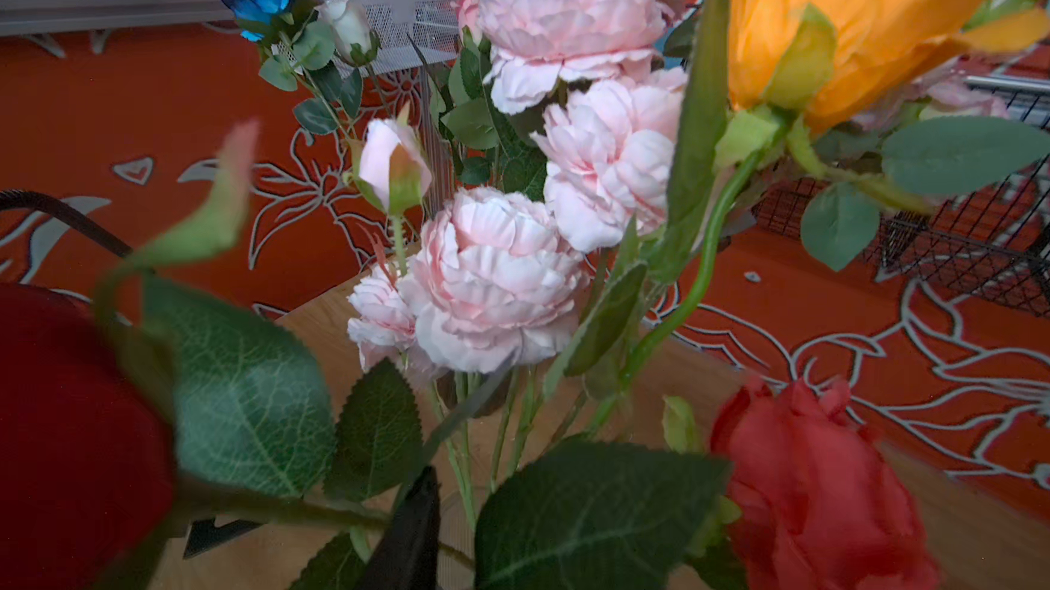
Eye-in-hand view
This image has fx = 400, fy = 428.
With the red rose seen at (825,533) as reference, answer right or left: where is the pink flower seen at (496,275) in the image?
Left.
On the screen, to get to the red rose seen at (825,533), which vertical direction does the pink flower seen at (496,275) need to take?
Down.
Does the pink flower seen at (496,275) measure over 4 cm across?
Yes.
